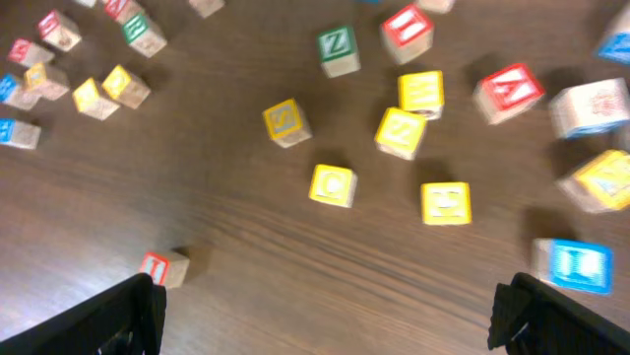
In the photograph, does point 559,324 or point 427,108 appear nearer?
point 559,324

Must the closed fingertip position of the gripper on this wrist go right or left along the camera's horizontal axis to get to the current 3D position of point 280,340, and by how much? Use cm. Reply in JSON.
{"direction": "left", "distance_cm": 2.9}

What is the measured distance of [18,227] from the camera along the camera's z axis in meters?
0.409

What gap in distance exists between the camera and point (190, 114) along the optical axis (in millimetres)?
362

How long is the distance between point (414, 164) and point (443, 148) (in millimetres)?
28

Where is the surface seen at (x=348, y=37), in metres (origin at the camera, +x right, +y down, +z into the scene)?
(0.034, -0.127, 0.293)

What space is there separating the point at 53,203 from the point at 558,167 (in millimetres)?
544

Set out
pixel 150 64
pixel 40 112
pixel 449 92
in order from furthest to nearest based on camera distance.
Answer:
pixel 40 112 → pixel 150 64 → pixel 449 92

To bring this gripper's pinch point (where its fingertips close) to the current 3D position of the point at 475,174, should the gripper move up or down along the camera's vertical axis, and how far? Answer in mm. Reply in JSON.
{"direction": "up", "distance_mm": 37}

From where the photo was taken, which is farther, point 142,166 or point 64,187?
point 64,187

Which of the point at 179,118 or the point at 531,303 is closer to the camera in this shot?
the point at 531,303

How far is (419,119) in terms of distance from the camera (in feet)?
0.846

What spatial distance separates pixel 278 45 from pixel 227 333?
299 millimetres

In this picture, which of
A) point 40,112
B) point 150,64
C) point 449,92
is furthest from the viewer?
point 40,112

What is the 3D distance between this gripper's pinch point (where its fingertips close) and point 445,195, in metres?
0.180

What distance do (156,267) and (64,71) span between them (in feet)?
1.078

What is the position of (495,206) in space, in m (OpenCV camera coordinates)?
(0.149, 0.024, 0.259)

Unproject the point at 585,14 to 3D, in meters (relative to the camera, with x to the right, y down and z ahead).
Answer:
(0.230, -0.136, 0.267)

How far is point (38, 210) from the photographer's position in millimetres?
404

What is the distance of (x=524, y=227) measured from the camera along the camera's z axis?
25.0 centimetres

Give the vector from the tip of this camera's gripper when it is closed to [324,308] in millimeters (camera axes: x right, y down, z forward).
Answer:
(11, 82, 188)

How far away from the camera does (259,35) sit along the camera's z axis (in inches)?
14.07

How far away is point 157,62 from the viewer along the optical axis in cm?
39.0

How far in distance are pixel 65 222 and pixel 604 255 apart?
0.526 metres

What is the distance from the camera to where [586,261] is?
210 mm

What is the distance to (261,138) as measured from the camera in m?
0.332

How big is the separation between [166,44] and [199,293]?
29.7cm
